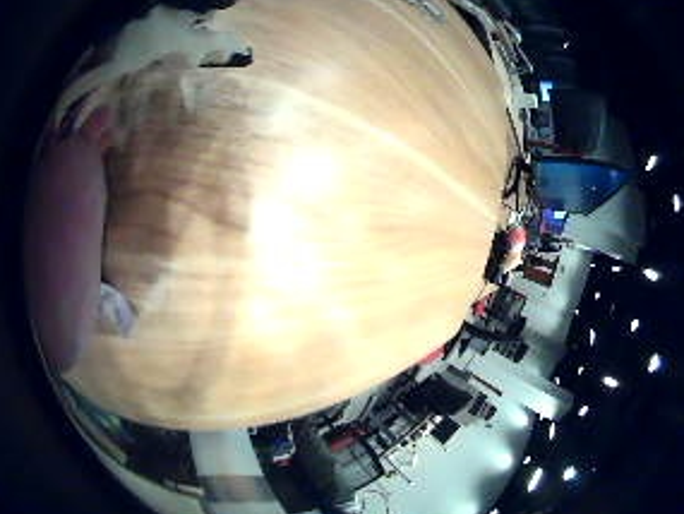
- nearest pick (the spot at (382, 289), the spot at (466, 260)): the spot at (382, 289)
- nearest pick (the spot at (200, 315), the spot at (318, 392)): the spot at (200, 315)
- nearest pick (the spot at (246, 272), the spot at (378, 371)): the spot at (246, 272)
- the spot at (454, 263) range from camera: 253 millimetres
